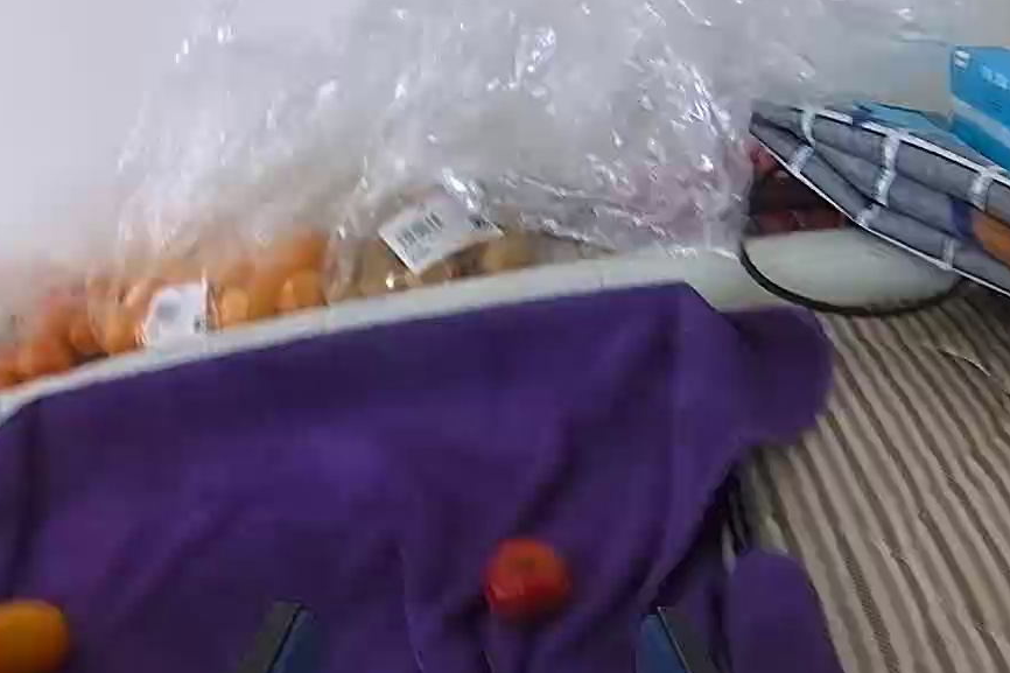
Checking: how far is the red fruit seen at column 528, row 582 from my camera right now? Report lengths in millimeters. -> around 190 mm
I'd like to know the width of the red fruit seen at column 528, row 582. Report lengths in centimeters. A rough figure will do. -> around 2 cm
